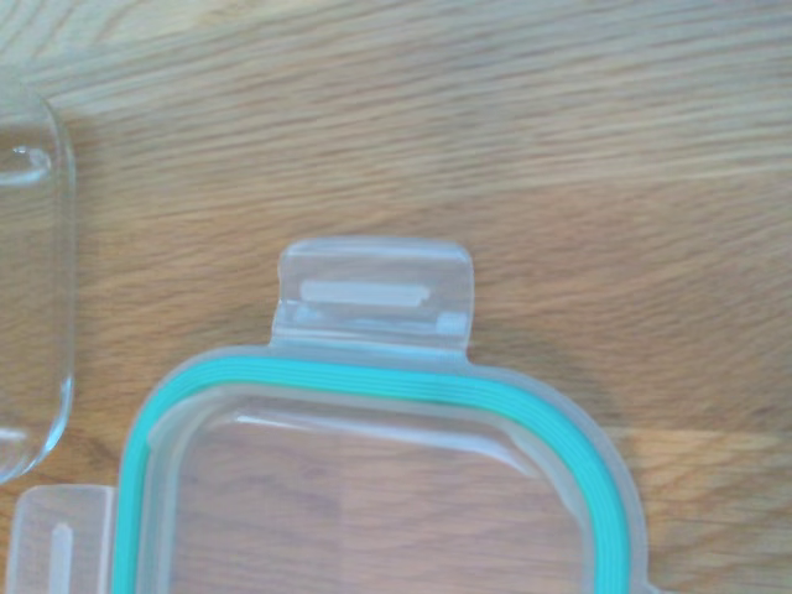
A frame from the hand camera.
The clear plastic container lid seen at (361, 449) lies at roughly 17.5 cm from the camera.
